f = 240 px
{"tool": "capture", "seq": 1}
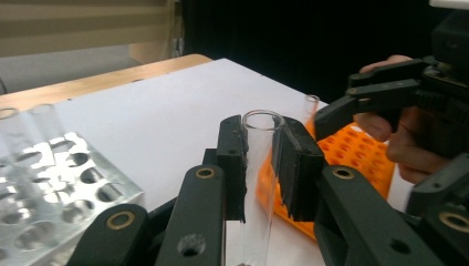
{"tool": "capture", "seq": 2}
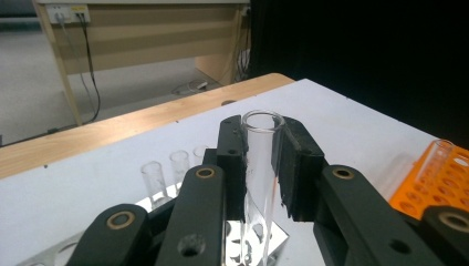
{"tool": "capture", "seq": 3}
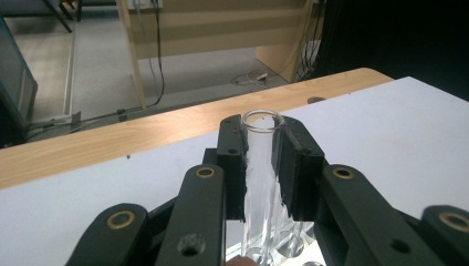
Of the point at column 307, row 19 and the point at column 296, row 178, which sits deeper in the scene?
the point at column 307, row 19
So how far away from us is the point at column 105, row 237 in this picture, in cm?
5.3 cm
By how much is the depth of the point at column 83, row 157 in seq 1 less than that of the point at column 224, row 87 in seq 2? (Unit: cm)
41.5 cm
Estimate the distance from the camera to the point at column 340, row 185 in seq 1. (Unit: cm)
6.7 cm
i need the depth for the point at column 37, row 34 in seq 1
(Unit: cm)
126.9 cm
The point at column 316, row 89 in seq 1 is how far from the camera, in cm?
115.5 cm
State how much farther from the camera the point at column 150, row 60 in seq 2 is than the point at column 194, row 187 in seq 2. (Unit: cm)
152.8 cm
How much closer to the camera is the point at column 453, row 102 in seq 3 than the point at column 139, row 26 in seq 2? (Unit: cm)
98.1 cm
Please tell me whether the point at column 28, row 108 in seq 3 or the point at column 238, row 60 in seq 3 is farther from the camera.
the point at column 238, row 60 in seq 3
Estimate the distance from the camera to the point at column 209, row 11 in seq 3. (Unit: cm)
141.9 cm
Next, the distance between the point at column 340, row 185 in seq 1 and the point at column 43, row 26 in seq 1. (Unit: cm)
169.4 cm
